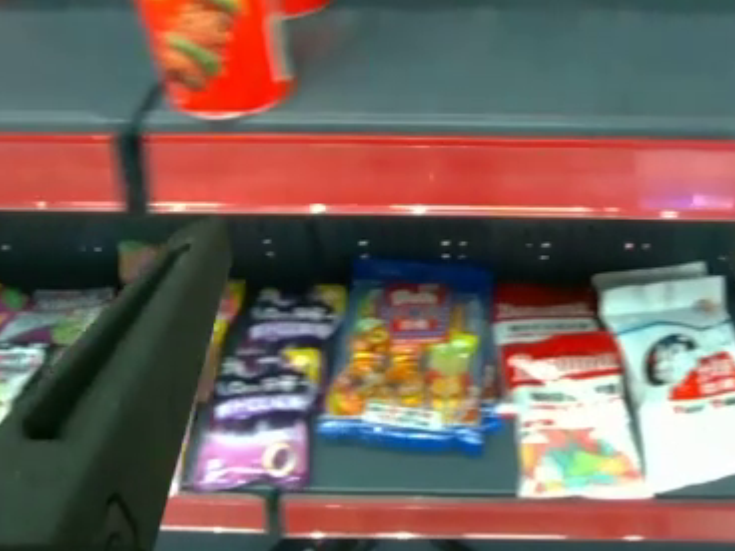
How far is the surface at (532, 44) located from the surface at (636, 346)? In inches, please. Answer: Around 15.4 inches.
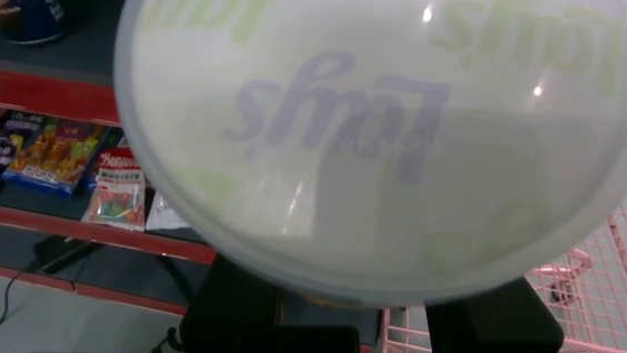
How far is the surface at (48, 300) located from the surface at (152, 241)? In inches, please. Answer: Around 27.0 inches.
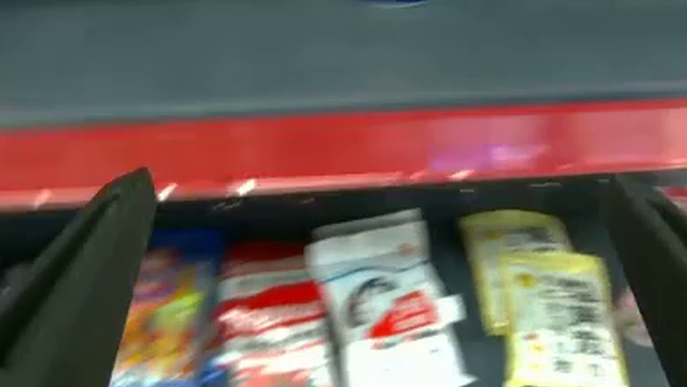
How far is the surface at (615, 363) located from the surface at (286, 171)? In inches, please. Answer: Around 20.1 inches.
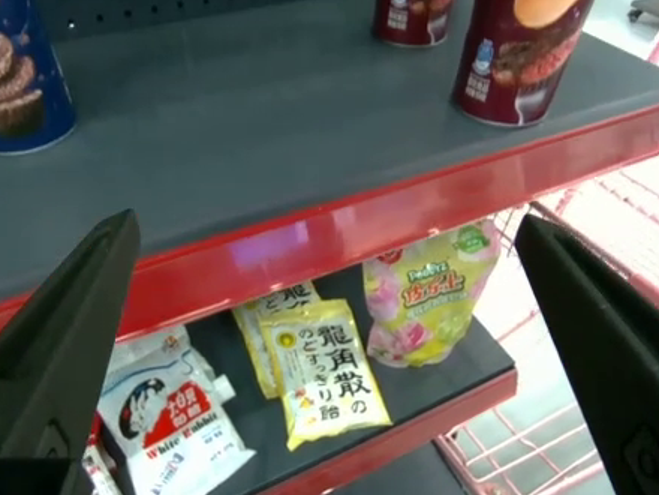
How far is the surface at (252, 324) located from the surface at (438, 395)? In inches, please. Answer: Around 10.5 inches.
